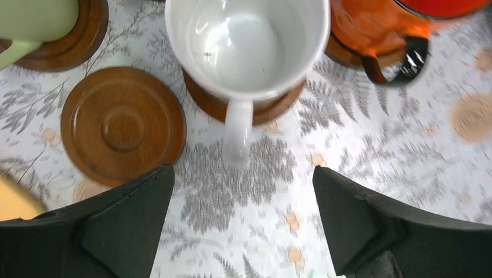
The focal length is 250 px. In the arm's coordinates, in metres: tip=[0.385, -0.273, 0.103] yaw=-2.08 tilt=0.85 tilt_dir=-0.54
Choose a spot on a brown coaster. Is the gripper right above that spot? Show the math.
Brown coaster: at (123, 121)
Going straight down, the gripper lands at: (242, 159)
Gap right in the picture ≈ -0.106 m
Gap up in the picture ≈ 0.036 m
Picture right, in the arm's axes = (cos(yaw), sin(yaw)) = (cos(-2.08), sin(-2.08)) = (-0.487, -0.873)
Picture up, in the arm's axes = (-sin(yaw), cos(yaw)) = (0.873, -0.487)
Move = gap right × picture right + gap up × picture up = -0.106 × (-0.487, -0.873) + 0.036 × (0.873, -0.487) = (0.083, 0.075) m
Target = tip + move = (0.385, -0.273) + (0.083, 0.075) = (0.468, -0.198) m
Distance to move = √(0.083² + 0.075²) = 0.112 m
Lined up (within 0.02 m)? 0.112 ≥ 0.02, so no
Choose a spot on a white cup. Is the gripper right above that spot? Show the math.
White cup: at (248, 43)
Going straight down, the gripper lands at: (242, 159)
Gap right in the picture ≈ 0.006 m
Gap up in the picture ≈ 0.103 m
Picture right, in the arm's axes = (cos(yaw), sin(yaw)) = (cos(-2.08), sin(-2.08)) = (-0.487, -0.873)
Picture up, in the arm's axes = (-sin(yaw), cos(yaw)) = (0.873, -0.487)
Move = gap right × picture right + gap up × picture up = 0.006 × (-0.487, -0.873) + 0.103 × (0.873, -0.487) = (0.087, -0.055) m
Target = tip + move = (0.385, -0.273) + (0.087, -0.055) = (0.472, -0.328) m
Distance to move = √(0.087² + (-0.055)²) = 0.103 m
Lined up (within 0.02 m)? 0.103 ≥ 0.02, so no
